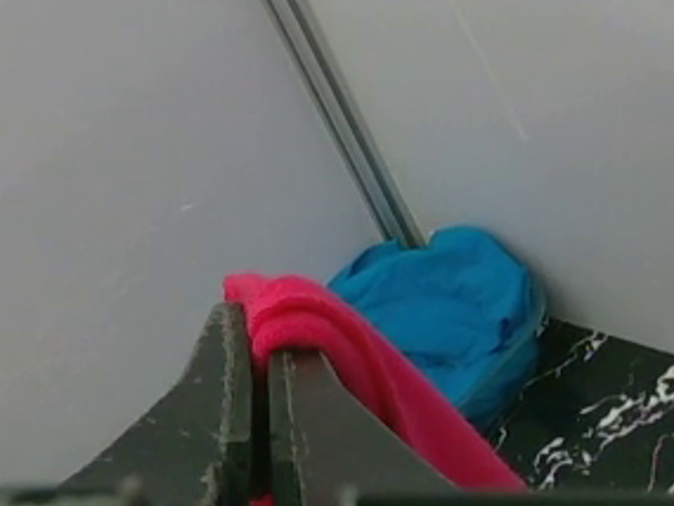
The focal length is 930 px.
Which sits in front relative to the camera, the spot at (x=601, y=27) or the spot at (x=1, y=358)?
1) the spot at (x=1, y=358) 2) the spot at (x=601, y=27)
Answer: 2
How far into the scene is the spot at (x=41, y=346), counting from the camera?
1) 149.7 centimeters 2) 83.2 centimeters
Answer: 2
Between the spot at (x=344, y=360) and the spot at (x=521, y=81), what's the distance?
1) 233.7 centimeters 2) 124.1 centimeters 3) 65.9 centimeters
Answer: 3
